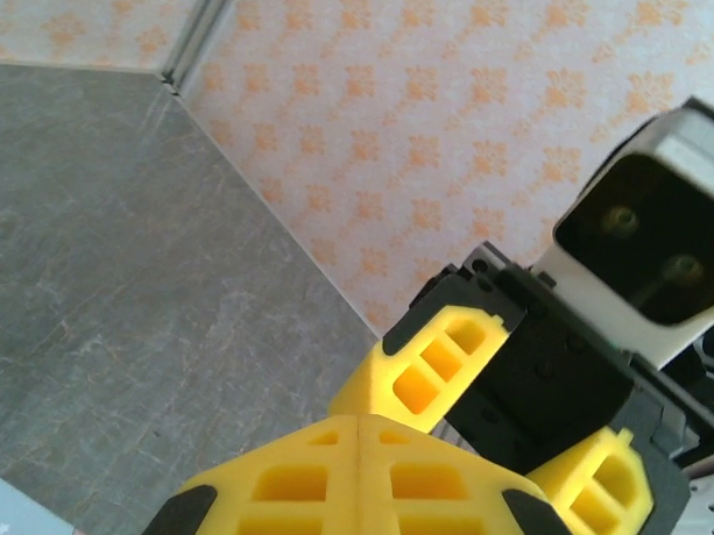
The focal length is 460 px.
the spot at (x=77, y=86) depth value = 609 mm
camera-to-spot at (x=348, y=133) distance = 716 mm
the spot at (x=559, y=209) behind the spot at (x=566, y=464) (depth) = 492 mm
